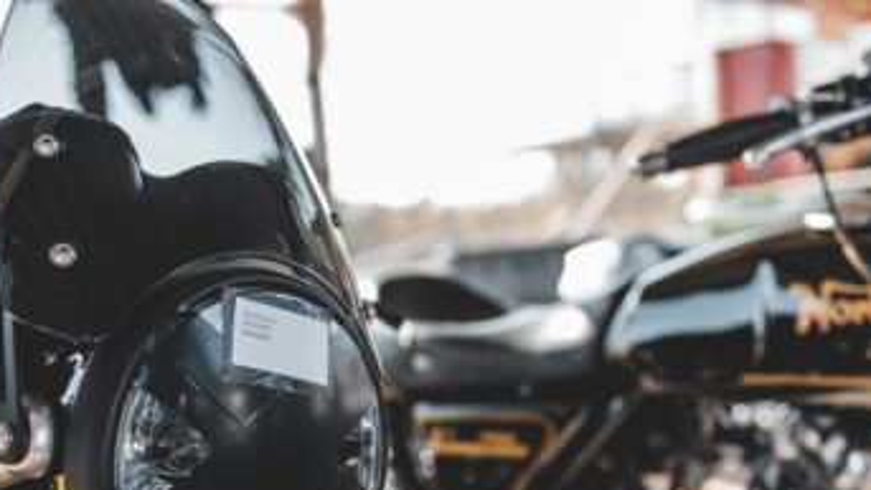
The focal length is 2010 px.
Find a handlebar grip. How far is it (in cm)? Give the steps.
Pixel: (714, 143)
Endpoints: (636, 168), (796, 118)
Apparent size = sqrt((796 - 636)^2 + (168 - 118)^2) = 168 px
Actual size: about 12.5 cm
Distance = focal length * actual size / apparent size = 2010 * 12.5 / 168 = 149.6 cm
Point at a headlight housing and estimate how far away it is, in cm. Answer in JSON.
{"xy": [229, 453], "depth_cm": 97.7}
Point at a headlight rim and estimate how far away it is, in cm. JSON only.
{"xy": [110, 407], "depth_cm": 95.7}
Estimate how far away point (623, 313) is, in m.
1.645
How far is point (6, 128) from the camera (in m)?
0.994
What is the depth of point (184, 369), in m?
0.968
